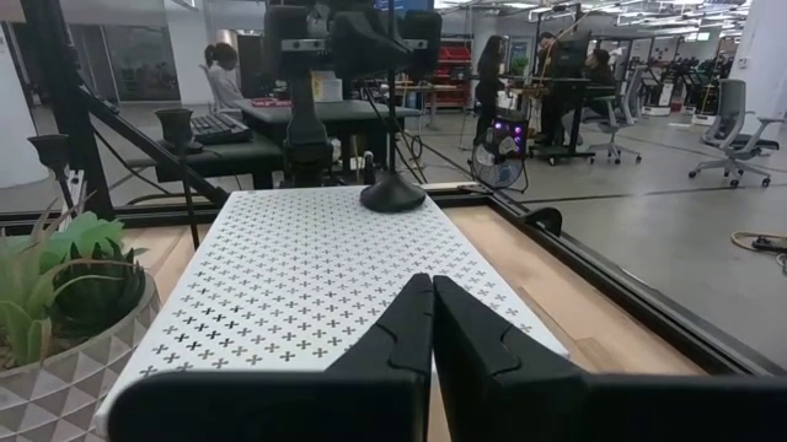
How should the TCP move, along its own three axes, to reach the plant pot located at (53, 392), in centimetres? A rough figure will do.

20 centimetres left; 11 centimetres down; 7 centimetres forward.

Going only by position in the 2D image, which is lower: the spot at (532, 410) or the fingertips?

The spot at (532, 410).

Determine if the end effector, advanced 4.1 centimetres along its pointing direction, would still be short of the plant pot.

Yep.

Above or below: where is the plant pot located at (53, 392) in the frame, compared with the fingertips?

Below.

